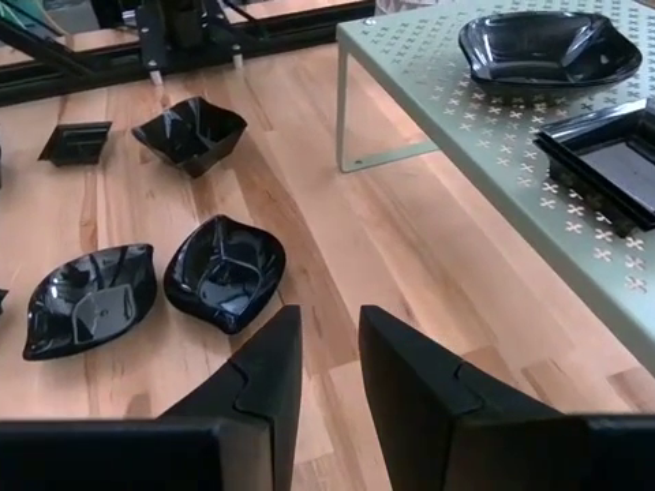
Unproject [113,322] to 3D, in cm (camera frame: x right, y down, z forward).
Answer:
(-14.6, 5.3, 28.9)

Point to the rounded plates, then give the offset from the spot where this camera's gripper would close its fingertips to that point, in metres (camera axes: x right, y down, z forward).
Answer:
[217,270], offset (-0.083, 0.000, 0.212)

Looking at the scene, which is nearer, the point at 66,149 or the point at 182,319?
the point at 182,319

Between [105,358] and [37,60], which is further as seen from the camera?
[37,60]

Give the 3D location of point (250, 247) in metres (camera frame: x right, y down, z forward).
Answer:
(-0.060, 0.002, 0.338)

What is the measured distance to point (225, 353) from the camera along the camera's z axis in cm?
30.0

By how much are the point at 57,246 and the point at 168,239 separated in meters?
0.097

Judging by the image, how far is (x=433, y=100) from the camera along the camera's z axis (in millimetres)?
260

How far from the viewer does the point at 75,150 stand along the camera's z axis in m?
0.433

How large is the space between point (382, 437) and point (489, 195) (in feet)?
0.523

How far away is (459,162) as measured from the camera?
9.26 inches

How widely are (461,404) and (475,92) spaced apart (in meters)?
0.244

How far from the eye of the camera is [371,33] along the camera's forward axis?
1.052ft

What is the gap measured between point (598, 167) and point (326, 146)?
29.0cm

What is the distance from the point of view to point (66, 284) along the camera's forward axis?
30.5cm

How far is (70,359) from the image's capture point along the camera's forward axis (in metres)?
0.293

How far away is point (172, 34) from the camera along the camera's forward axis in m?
0.546

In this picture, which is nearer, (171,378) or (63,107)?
(171,378)
